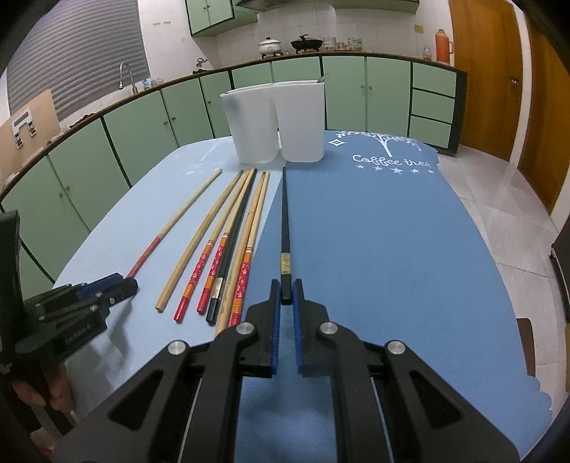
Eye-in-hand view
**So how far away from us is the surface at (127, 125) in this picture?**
Roughly 103 cm

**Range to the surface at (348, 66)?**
Roughly 129 cm

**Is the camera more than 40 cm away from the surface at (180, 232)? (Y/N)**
N

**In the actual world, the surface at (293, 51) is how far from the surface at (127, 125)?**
Roughly 177 cm

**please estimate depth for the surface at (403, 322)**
Roughly 13 cm

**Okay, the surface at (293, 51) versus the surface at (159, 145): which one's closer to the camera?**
The surface at (159, 145)

